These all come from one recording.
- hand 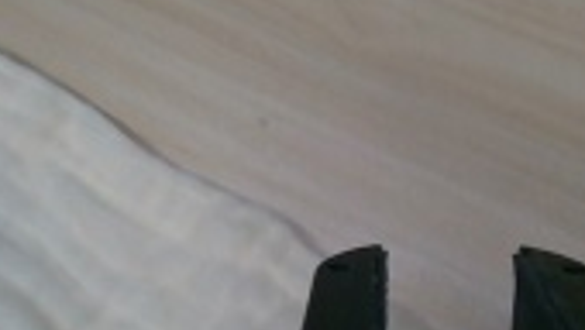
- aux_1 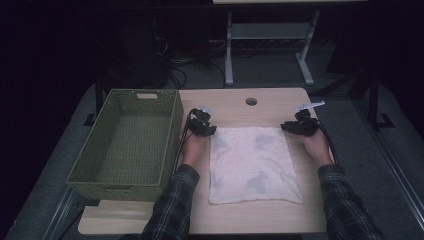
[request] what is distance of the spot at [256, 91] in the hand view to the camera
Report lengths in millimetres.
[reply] 167mm
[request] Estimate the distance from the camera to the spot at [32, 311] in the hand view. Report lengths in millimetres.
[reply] 146mm
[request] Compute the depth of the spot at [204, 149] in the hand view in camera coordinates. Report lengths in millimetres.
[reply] 160mm
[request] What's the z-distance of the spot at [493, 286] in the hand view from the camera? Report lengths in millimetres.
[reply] 130mm
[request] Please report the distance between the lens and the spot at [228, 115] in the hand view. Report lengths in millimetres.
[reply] 165mm
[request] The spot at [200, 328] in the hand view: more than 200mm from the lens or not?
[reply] no
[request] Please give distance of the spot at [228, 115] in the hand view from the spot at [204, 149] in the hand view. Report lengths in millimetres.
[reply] 10mm
